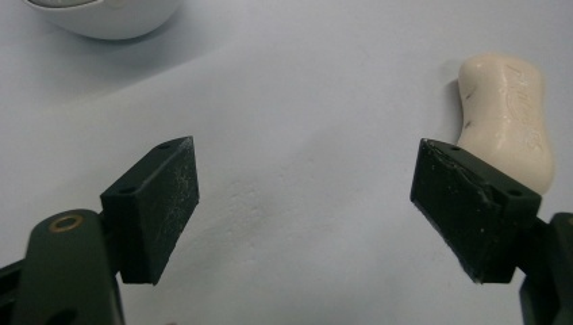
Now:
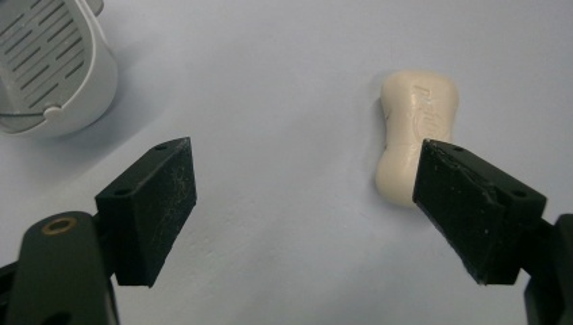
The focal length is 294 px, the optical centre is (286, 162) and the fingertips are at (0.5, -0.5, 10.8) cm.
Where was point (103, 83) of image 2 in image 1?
out of view
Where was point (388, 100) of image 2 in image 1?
[471, 78]
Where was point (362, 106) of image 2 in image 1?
[433, 87]
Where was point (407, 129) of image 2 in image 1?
[499, 105]
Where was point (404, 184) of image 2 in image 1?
[499, 157]
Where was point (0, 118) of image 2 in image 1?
out of view
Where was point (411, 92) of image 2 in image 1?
[502, 71]
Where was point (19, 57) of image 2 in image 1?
out of view
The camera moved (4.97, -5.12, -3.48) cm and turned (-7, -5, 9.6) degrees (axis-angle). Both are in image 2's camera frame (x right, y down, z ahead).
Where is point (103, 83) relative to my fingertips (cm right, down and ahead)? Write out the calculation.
Match in image 1: out of view, so can't triangulate
Depth ≈ 18.0 cm
Right of the camera = (x − centre x) × depth ÷ focal length = (103 − 286) × 18.0 ÷ 294 = -11.2 cm
Down from the camera = (y − centre y) × depth ÷ focal length = (83 − 162) × 18.0 ÷ 294 = -4.8 cm
From the fingertips = (right, down, depth) − fingertips = (-11.2, -4.8, 18.0) − (0.5, -0.5, 10.8) = (-11.7, -4.3, 7.2) cm
Would closing now pinch that exact spot? no
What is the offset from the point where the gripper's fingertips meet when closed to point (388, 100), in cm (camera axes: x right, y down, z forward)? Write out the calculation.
Match in image 1: (471, 78)
Lens distortion: small
Corrected for the turn = (471, 78) rotated by (7, 5, -9.6) degrees = (498, -5)
Parallax in x = 498 − 388 = 110 px
Pixels from centre = 498 − 286 = 212 px
Depth = (focal length × move right − pixels from centre × move ahead) ÷ parallax = (294 × 4.97 − 212 × (-3.48)) ÷ 110 = (1461.18 − (-737.76)) ÷ 110 = 2198.94 ÷ 110 = 20.0 cm
Right of the camera = (x − centre x) × depth ÷ focal length = (388 − 286) × 20.0 ÷ 294 = 6.9 cm
Down from the camera = (y − centre y) × depth ÷ focal length = (100 − 162) × 20.0 ÷ 294 = -4.2 cm
From the fingertips = (right, down, depth) − fingertips = (6.9, -4.2, 20.0) − (0.5, -0.5, 10.8) = (6.4, -3.7, 9.2) cm
Would closing now pinch that exact spot? no
